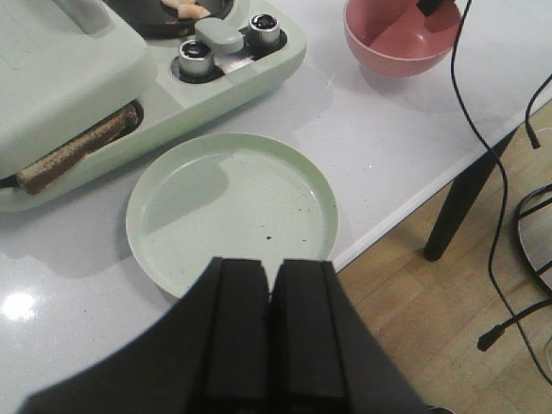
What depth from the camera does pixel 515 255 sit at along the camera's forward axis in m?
1.355

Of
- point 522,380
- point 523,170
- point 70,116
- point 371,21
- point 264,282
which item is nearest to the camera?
point 264,282

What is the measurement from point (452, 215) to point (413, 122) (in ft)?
2.129

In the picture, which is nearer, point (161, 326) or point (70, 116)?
point (161, 326)

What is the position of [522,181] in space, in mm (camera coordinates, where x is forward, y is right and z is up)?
(1510, 794, 82)

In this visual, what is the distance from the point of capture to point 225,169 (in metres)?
0.453

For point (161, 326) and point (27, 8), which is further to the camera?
point (27, 8)

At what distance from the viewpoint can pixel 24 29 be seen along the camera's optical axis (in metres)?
0.378

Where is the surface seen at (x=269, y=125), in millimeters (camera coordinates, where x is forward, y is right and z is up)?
(498, -7, 89)

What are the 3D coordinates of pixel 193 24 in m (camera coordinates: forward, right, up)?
(0.470, -0.085, 0.188)

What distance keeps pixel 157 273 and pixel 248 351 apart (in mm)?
319

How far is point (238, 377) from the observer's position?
0.248 ft

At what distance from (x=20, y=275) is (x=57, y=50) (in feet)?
0.606

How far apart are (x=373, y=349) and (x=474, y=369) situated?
1.233m

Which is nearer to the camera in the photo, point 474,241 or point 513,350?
point 513,350

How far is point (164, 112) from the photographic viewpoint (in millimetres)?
417

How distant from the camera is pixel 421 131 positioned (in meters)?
0.509

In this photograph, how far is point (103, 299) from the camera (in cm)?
37.7

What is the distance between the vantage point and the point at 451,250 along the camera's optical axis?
134.6 centimetres

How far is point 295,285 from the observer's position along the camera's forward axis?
10.1 cm

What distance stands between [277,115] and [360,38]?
0.526 ft

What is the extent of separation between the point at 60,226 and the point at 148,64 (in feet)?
0.537

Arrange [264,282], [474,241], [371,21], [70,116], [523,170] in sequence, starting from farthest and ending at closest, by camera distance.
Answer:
[523,170], [474,241], [371,21], [70,116], [264,282]
